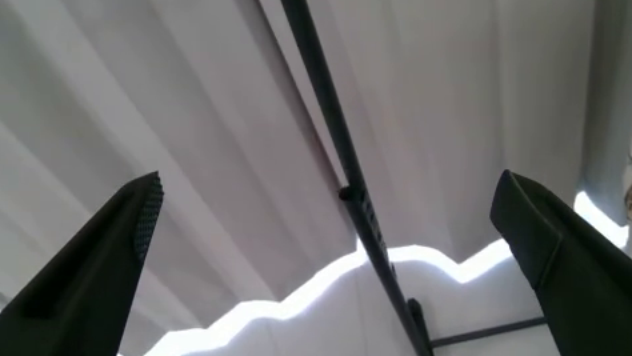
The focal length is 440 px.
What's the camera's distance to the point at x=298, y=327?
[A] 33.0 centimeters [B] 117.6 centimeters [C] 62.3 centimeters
B
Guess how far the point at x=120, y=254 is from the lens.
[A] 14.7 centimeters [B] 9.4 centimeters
A
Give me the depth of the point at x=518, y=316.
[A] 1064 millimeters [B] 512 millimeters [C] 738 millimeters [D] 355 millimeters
A
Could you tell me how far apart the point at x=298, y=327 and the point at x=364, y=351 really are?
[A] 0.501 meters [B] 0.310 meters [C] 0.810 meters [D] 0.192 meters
D
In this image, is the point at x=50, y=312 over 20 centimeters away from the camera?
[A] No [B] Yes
A
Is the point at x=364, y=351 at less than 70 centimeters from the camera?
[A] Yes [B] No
B
